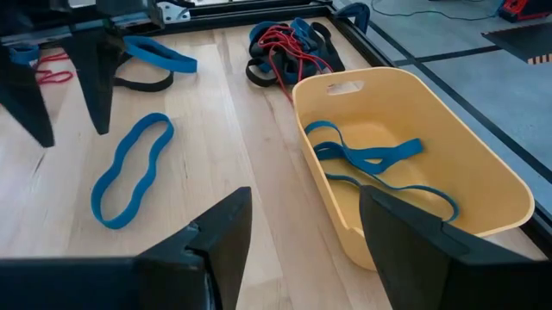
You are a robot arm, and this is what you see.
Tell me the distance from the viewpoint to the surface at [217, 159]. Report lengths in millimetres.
~332 mm
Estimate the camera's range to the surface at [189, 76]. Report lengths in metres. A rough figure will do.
~0.44 m
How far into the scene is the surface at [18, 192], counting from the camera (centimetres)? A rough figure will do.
~30 cm
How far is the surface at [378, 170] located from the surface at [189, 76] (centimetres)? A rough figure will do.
~32 cm
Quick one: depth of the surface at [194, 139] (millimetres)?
~354 mm
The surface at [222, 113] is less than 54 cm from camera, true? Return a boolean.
True
